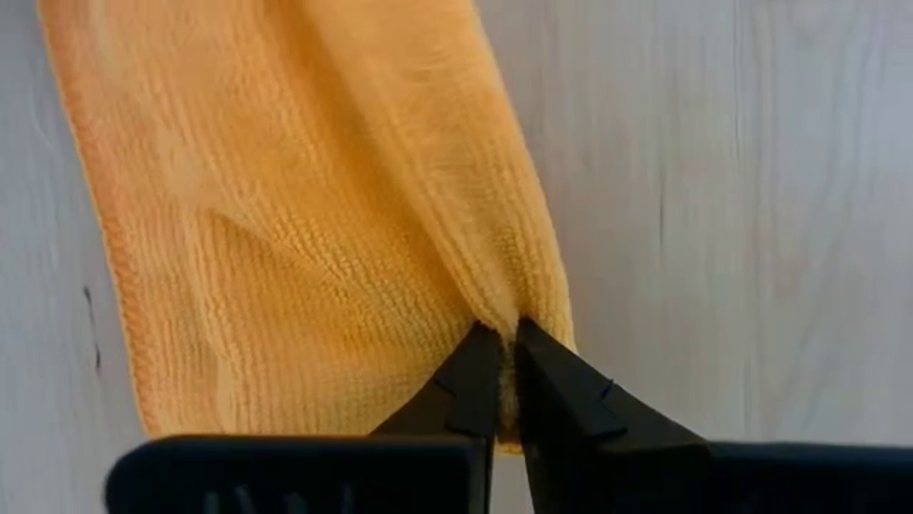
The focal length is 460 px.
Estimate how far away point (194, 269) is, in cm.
9.9
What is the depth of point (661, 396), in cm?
10.3
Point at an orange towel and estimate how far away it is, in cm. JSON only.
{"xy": [308, 166], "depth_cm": 9.8}
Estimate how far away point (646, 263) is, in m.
0.100
